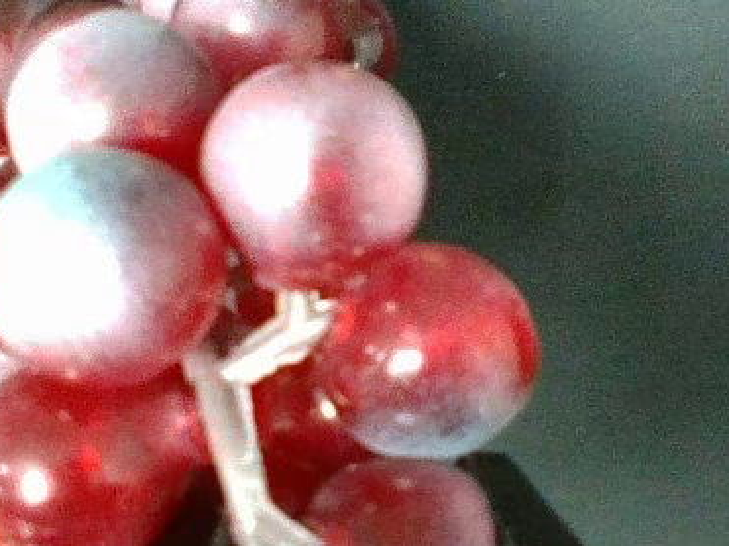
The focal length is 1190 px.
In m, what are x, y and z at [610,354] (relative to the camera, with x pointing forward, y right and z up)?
(0.300, 0.060, -0.020)

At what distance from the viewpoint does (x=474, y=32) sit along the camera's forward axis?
275 mm

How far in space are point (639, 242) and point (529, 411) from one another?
5.0 cm

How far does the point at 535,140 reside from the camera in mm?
283

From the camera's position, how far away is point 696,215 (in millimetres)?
292

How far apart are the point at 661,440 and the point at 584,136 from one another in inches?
3.19

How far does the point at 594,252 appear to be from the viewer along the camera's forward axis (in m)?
0.293

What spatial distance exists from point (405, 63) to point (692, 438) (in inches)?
4.73

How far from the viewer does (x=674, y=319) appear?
0.299 metres

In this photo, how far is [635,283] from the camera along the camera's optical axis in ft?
0.970

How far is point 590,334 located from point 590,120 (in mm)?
53

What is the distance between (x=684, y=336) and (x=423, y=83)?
0.091 meters

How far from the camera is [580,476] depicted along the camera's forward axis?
1.013 ft

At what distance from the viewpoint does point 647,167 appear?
0.288 m

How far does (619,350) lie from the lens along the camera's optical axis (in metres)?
0.300

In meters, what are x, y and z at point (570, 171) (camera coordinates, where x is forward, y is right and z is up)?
(0.286, 0.049, 0.024)

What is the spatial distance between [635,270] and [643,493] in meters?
0.060

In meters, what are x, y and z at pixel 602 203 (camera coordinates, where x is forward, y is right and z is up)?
(0.289, 0.056, 0.017)
